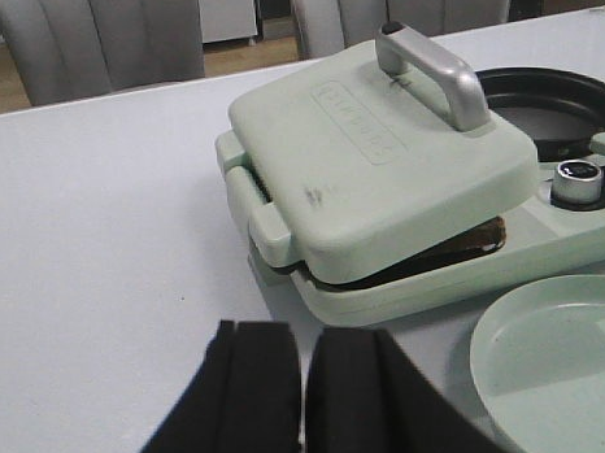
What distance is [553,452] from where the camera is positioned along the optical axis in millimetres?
354

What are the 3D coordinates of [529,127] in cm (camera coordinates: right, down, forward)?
(20.5, -8.9, 57.5)

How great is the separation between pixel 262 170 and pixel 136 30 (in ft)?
4.292

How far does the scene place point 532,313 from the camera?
0.441 meters

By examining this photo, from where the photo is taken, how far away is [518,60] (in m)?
0.871

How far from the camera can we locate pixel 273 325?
11.1 cm

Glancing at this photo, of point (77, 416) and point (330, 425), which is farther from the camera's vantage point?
point (77, 416)

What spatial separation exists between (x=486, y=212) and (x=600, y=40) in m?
0.644

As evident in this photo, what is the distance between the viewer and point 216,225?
583 mm

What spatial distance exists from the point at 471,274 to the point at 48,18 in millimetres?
1403

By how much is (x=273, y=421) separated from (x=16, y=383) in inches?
16.11

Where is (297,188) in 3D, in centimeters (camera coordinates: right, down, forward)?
(-0.3, -2.5, 42.9)

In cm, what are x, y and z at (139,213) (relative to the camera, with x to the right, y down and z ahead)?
(-15.6, -1.2, 61.1)

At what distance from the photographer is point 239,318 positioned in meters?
0.474

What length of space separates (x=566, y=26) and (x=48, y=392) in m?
0.884

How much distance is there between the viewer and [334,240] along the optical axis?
1.256 ft

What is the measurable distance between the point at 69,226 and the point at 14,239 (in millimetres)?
48

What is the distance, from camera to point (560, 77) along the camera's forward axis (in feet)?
2.017

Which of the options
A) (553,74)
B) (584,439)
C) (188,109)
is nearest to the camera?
(584,439)

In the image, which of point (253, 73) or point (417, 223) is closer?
point (417, 223)

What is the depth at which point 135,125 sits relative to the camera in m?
0.784

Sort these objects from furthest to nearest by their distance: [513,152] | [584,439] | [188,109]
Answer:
[188,109] → [513,152] → [584,439]

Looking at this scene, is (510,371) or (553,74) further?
(553,74)
